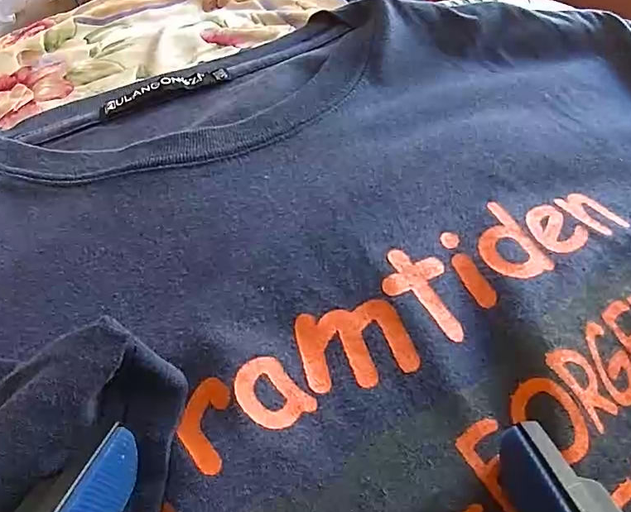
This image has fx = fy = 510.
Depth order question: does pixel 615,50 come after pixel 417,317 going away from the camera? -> yes
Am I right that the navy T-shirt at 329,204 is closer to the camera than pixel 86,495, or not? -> no
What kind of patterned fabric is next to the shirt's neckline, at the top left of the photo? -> floral fabric with a pale background
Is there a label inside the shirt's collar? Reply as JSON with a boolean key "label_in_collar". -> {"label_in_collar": true}
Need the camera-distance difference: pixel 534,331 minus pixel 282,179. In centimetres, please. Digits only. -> -3.9
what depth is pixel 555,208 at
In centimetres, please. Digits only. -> 16.1
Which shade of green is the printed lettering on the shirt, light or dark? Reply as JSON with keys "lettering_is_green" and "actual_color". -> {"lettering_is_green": false, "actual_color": "orange"}
